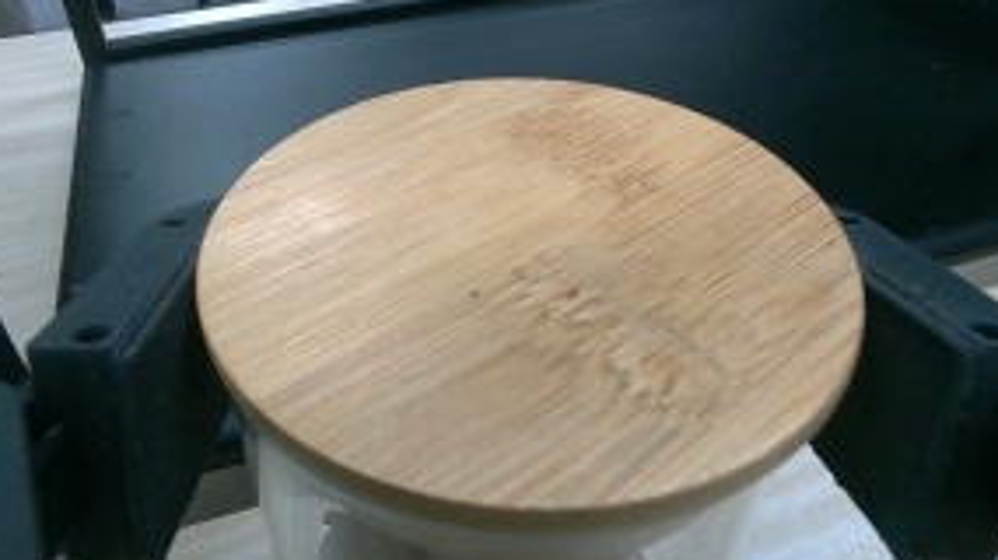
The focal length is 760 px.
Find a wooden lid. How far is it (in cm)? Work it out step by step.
Location: (530, 295)
Endpoints: (201, 304), (859, 304)
Size in pixels = 859 − 201 = 658 px
True size ≈ 5.4 cm
Depth = focal length × true size ÷ size in pixels = 760 × 5.4 ÷ 658 = 6.2 cm
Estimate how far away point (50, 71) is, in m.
0.309
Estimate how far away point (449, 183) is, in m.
0.076
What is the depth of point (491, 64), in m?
0.280
